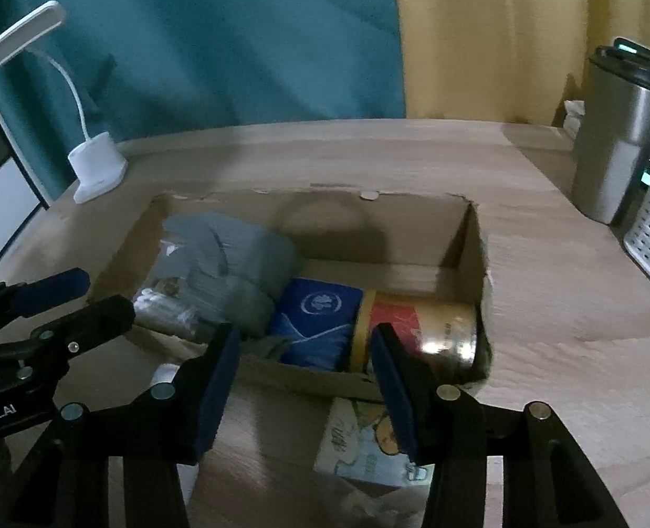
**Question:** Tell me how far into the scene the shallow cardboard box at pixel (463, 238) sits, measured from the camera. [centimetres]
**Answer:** 21.3

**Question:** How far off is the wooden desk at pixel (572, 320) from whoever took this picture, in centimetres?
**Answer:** 19.0

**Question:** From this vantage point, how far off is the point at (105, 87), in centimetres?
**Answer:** 42.8

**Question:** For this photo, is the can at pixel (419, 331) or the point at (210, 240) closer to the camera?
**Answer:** can at pixel (419, 331)

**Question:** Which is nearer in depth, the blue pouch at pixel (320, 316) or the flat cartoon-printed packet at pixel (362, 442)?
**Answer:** flat cartoon-printed packet

